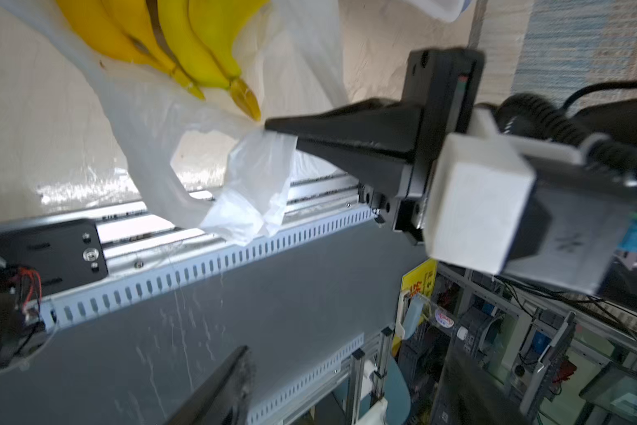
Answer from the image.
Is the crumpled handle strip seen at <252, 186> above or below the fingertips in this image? The crumpled handle strip seen at <252, 186> appears above the fingertips in the image.
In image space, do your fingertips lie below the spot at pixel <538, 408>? No.
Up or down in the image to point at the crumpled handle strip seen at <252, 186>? Up, in the camera frame.
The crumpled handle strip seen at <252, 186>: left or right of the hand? The answer is left.
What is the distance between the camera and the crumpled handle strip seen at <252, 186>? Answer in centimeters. I'd say 14.7 cm.
